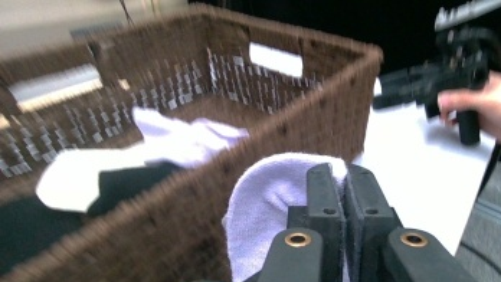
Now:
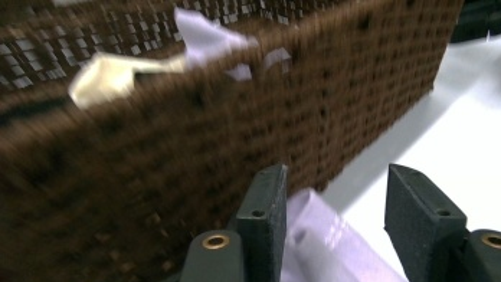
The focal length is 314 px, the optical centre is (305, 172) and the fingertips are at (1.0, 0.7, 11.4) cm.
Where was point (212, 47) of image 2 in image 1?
[167, 137]
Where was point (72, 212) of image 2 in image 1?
out of view
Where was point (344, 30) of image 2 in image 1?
[267, 138]
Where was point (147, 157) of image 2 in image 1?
[114, 269]
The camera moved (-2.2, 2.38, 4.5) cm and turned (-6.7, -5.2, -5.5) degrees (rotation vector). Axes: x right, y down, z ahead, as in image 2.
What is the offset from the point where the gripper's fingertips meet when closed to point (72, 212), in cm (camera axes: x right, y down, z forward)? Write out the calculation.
Match in image 1: out of view, so can't triangulate
Depth by eye ≈ 9.5 cm
Right of the camera = (x - centre x) · depth / focal length = (72 - 305) · 9.5 / 314 = -7.0 cm
Down from the camera = (y - centre y) · depth / focal length = (212 - 172) · 9.5 / 314 = 1.2 cm
Offset = (right, down, depth) - fingertips = (-7.0, 1.2, 9.5) - (1.0, 0.7, 11.4) = (-8.0, 0.5, -1.9) cm
Is that point where the fingertips would close? no
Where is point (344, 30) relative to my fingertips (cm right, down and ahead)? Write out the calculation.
Match in image 1: (267, 138)
Lens distortion: small
Corrected for the turn = (267, 138) rotated by (6.7, 5.2, 5.5) degrees = (300, 98)
Shift in y = 98 - 30 = 68 px
Pixels from centre = 98 - 172 = -74 px
Depth = (focal length · move down - pixels from centre · move ahead) / shift = (314 · 2.38 - (-74) · 4.5) / 68 = (747.32 - (-333)) / 68 = 1080.32 / 68 = 15.9 cm
Right of the camera = (x - centre x) · depth / focal length = (344 - 305) · 15.9 / 314 = 2.0 cm
Down from the camera = (y - centre y) · depth / focal length = (30 - 172) · 15.9 / 314 = -7.2 cm
Offset = (right, down, depth) - fingertips = (2.0, -7.2, 15.9) - (1.0, 0.7, 11.4) = (1.0, -7.9, 4.5) cm
Is that point where the fingertips would close? no
